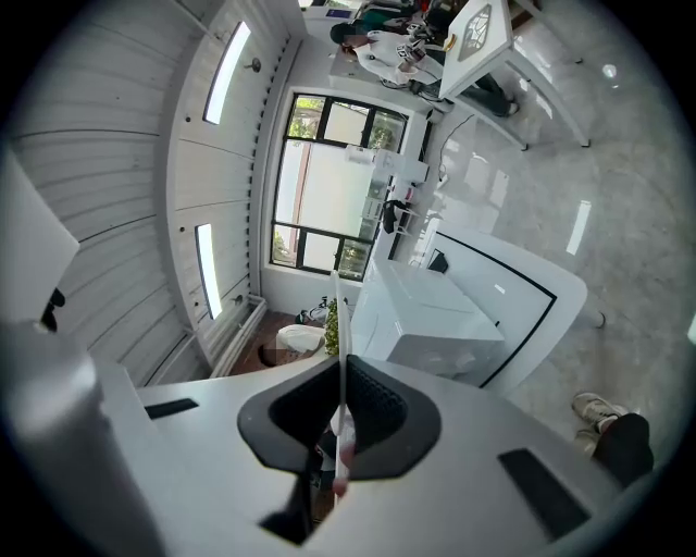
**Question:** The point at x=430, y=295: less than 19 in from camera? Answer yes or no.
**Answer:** Yes

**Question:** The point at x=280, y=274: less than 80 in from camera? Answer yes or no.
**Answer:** No

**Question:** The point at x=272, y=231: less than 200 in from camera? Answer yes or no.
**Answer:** Yes

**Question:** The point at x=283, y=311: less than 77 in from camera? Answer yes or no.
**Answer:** No

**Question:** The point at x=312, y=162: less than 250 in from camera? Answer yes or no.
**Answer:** Yes

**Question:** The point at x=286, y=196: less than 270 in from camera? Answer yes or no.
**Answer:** Yes

